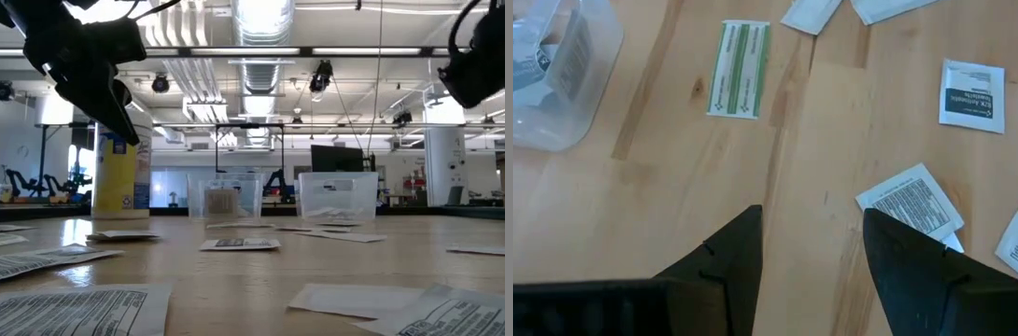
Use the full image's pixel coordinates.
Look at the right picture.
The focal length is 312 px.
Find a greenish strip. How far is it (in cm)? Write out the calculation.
Position in the image: (739, 55)
Opposite edges: (715, 65), (763, 72)
Span in the image = √((763 − 715)² + (72 − 65)²) = 49 px
Actual span ≈ 3.9 cm
Depth = focal length × actual span ÷ span in the image = 312 × 3.9 ÷ 49 = 24.8 cm
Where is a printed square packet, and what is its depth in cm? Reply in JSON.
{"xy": [913, 204], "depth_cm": 21.3}
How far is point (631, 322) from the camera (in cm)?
3.7
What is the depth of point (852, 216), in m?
0.213
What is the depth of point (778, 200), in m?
0.216
